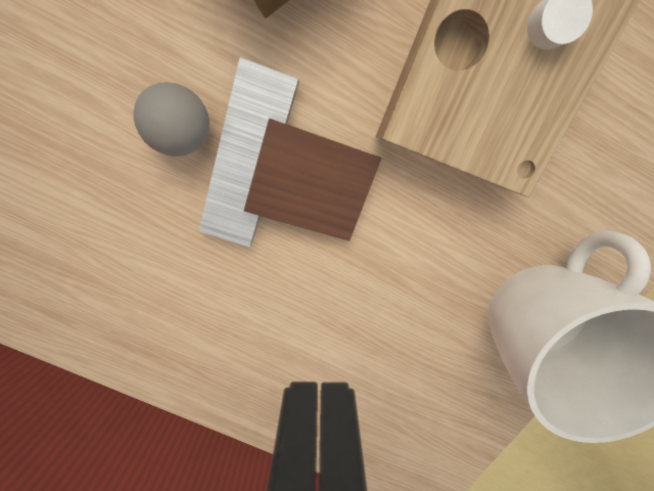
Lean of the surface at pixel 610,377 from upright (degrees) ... 7°
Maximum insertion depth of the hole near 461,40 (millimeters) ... 19 millimetres
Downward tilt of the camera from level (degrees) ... 71°
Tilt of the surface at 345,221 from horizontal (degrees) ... 9°
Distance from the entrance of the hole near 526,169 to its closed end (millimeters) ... 5 millimetres
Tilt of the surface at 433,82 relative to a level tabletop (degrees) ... 0°
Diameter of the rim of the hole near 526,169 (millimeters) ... 11 millimetres
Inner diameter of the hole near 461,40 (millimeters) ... 29 millimetres
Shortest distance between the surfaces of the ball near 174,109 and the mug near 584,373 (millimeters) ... 230 millimetres
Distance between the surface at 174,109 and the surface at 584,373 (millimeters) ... 329 millimetres
